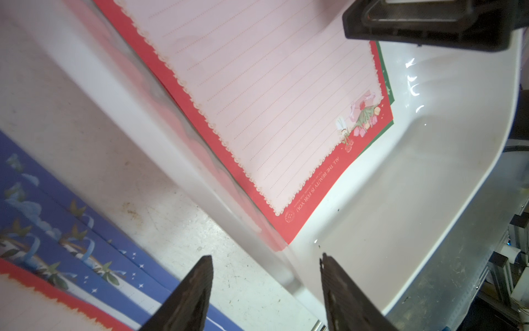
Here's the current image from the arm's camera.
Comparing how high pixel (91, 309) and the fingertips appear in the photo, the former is lower.
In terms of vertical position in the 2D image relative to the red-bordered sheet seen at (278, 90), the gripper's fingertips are further down.
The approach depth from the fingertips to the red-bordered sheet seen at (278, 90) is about 8.7 cm.
